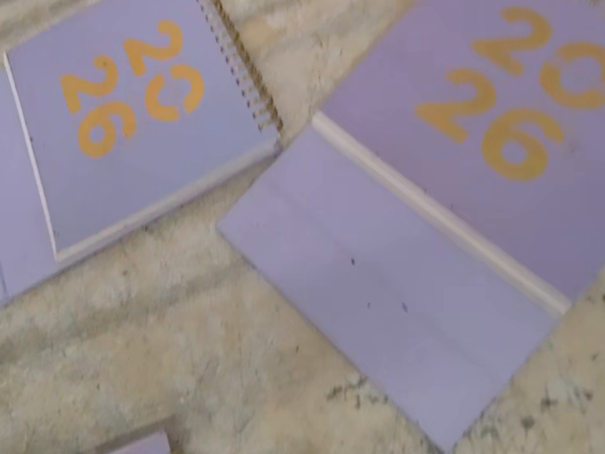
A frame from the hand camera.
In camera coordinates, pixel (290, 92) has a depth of 32 cm.
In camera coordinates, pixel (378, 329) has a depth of 25 cm.
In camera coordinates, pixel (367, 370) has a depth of 24 cm.
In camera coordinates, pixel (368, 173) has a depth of 28 cm.
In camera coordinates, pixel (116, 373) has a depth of 26 cm.
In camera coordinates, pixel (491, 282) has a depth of 25 cm.
